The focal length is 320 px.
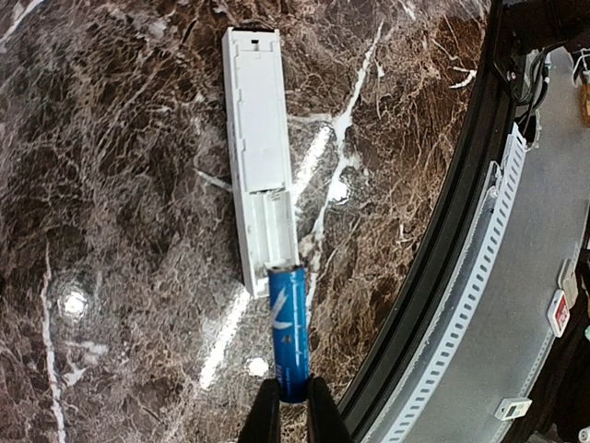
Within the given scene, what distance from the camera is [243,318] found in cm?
19.4

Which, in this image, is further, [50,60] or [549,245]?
[549,245]

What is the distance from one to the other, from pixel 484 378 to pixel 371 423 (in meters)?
0.20

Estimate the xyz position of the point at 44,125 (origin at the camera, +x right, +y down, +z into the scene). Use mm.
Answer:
(-134, -53, 133)

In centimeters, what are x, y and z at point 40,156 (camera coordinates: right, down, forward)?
(-13.6, -3.6, 13.5)

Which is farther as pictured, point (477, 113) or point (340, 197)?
point (477, 113)

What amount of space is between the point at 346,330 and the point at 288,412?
0.08 meters

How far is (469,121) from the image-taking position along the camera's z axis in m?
0.26

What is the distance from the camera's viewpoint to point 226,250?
18.4 cm

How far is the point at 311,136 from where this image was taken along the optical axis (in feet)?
0.65

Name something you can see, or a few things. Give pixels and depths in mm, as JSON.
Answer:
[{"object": "blue battery", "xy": [288, 328], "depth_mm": 84}, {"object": "remote control", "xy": [261, 157], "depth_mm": 162}, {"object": "counter", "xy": [120, 278], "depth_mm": 161}]

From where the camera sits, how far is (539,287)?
0.37 meters

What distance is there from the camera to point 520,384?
410mm

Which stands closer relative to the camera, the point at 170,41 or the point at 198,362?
the point at 170,41

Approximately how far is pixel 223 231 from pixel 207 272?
26 mm

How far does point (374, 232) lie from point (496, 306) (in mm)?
225

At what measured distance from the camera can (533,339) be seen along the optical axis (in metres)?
0.40

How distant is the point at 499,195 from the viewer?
0.28 m
